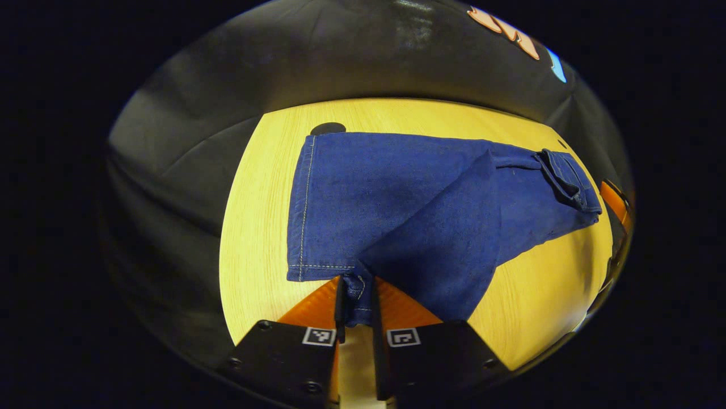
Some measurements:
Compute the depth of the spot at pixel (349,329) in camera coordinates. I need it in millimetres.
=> 118 millimetres.
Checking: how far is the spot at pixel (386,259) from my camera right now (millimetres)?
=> 149 millimetres.
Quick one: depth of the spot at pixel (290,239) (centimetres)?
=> 16.3 centimetres.
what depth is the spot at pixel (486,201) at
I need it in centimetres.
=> 17.3 centimetres.
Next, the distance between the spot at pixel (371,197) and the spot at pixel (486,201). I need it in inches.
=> 5.2 inches.
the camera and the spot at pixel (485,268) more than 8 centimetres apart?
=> Yes.
